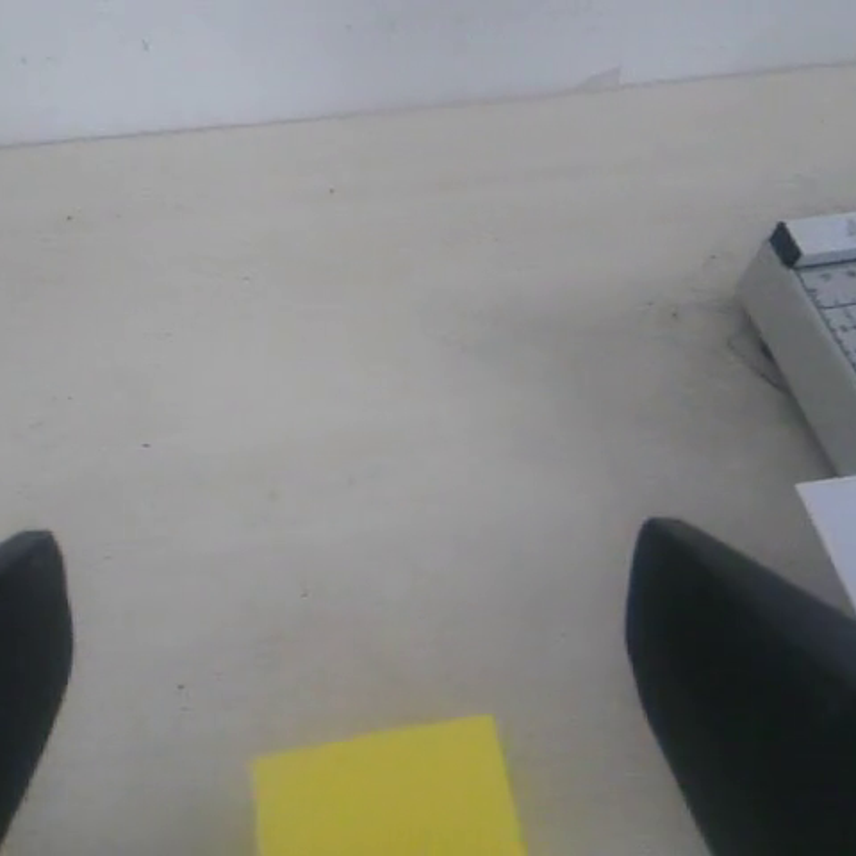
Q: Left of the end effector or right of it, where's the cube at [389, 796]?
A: The cube at [389, 796]? right.
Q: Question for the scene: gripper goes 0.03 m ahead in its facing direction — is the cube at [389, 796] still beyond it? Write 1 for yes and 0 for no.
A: 1
